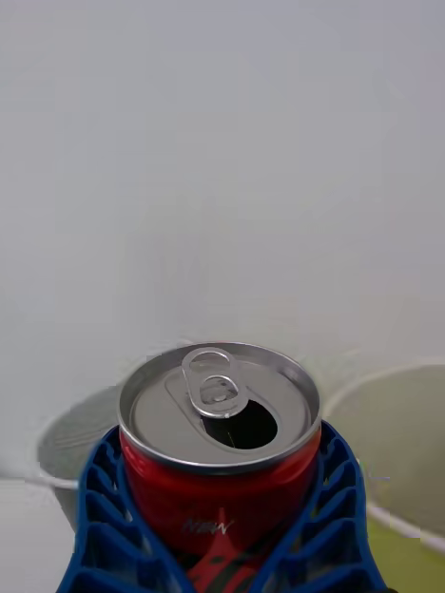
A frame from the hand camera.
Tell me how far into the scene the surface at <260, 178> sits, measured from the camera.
35.8 cm from the camera.
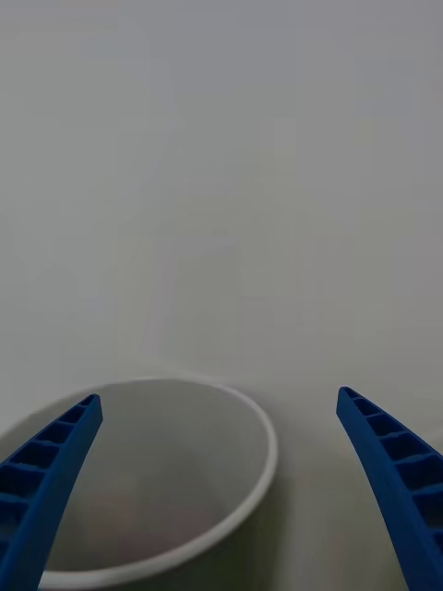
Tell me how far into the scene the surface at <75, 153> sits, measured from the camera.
34.2 cm from the camera.
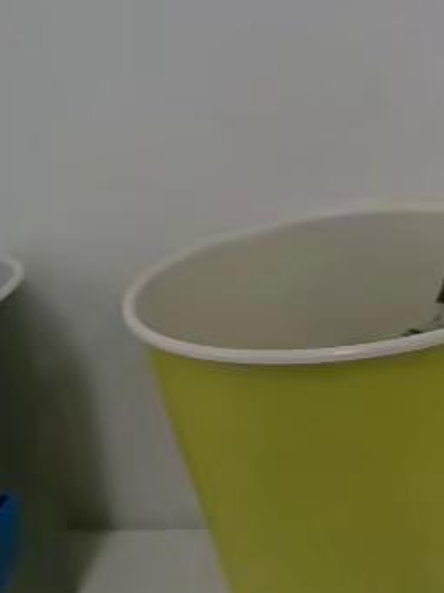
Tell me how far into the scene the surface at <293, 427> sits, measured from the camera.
25.0 cm from the camera.
